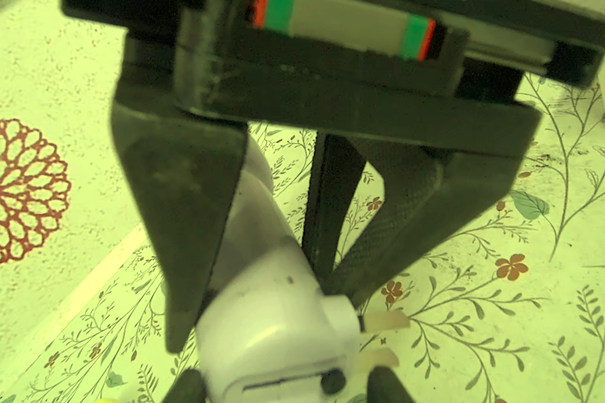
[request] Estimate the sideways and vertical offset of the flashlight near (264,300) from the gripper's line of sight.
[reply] left by 0.7 centimeters, then up by 1.8 centimeters
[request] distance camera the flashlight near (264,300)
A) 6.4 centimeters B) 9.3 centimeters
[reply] B
